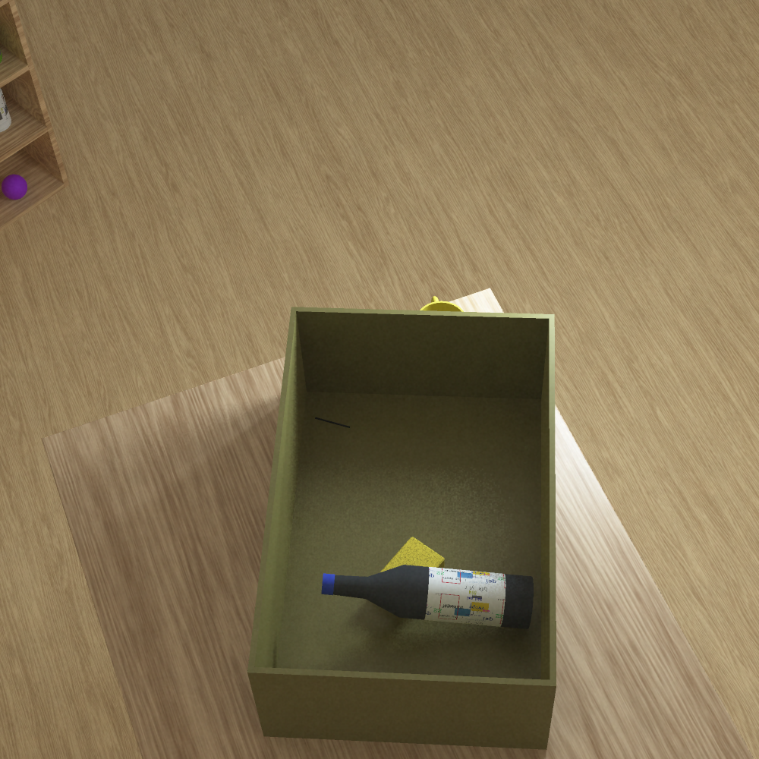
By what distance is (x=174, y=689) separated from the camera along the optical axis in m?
2.190

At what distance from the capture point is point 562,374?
3623 millimetres

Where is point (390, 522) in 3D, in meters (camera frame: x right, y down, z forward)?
(0.017, 0.221, 2.333)

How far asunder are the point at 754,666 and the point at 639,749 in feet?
3.770

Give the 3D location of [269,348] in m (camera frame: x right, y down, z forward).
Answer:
(-0.268, -0.077, 3.697)

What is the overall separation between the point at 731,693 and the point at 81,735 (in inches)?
53.36

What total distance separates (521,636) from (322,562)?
0.321 metres

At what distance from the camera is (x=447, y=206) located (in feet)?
12.924

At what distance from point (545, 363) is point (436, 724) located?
1.965 ft

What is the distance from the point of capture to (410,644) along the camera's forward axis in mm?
2215

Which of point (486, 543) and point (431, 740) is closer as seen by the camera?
point (431, 740)

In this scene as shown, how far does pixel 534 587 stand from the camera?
2.261 m

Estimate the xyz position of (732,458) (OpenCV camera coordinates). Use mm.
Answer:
(812, 182, 3472)

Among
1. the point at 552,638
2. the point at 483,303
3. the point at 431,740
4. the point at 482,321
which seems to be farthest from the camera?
the point at 483,303

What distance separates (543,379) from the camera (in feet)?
7.897

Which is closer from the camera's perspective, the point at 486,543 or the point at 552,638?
the point at 552,638

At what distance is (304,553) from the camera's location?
2.307 meters

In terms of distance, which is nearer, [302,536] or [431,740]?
[431,740]

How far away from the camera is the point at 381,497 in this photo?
7.739 ft

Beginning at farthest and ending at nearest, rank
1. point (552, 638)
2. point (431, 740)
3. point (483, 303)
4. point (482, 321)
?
1. point (483, 303)
2. point (482, 321)
3. point (431, 740)
4. point (552, 638)

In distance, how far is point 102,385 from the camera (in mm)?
3649

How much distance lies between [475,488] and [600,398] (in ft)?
4.195

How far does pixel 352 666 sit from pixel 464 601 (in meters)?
0.197
